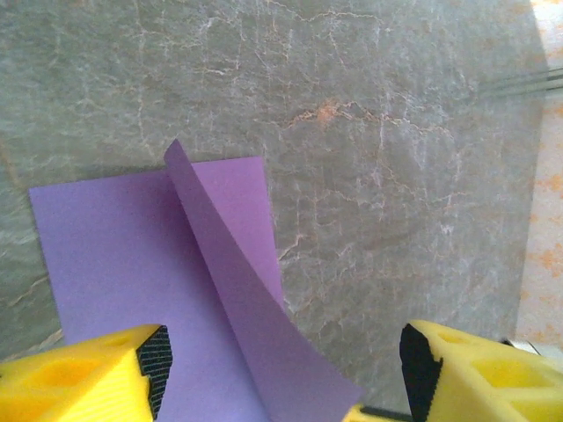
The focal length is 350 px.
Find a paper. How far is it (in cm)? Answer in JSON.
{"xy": [127, 263], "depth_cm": 12.6}
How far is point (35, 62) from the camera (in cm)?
10.4
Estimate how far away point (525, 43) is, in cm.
49.5
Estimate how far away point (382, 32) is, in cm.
23.3
